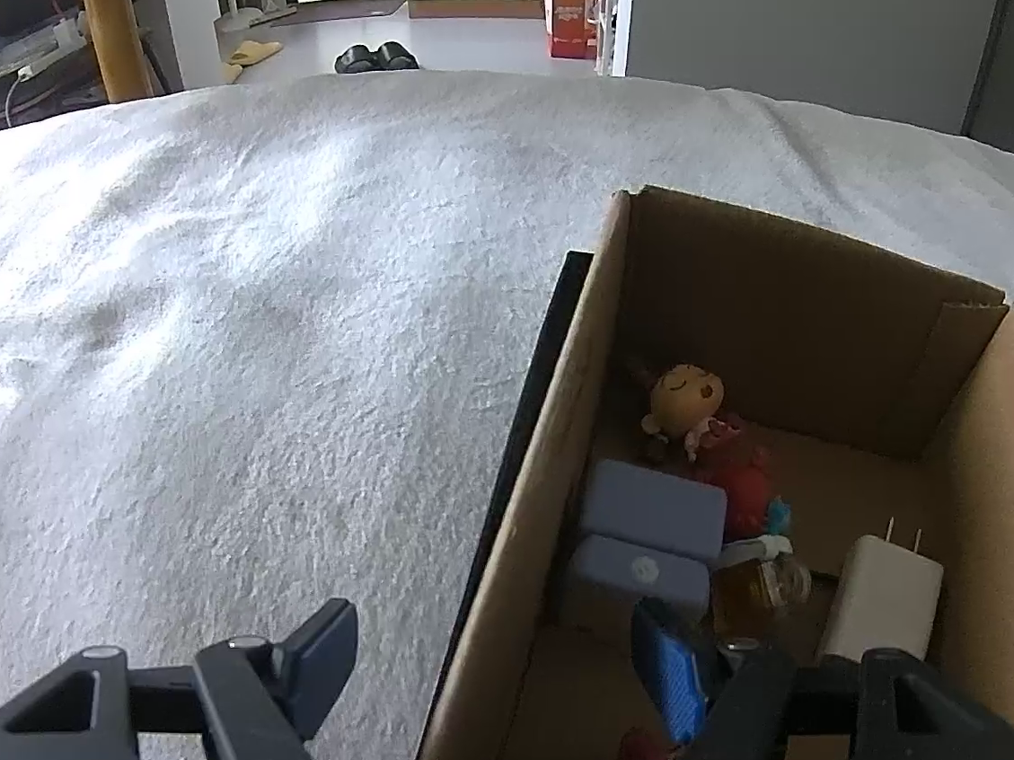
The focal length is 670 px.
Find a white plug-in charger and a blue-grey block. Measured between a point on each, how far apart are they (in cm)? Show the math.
White plug-in charger: pixel (886, 605), depth ≈ 18.3 cm
Blue-grey block: pixel (630, 504), depth ≈ 18.8 cm
Difference in the image plane ≈ 9.3 cm
Depth difference = 18.8 - 18.3 = 0.5 cm
Distance = √(difference in the image plane² + depth difference²) = √(9.3² + 0.5²) = 9.3 cm
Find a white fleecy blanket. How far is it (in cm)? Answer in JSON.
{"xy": [156, 378], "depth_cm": 29.5}
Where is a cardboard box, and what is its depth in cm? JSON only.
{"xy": [571, 33], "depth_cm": 178.4}
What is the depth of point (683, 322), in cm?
23.4
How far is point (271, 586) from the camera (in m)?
0.22
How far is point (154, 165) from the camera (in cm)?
48.0
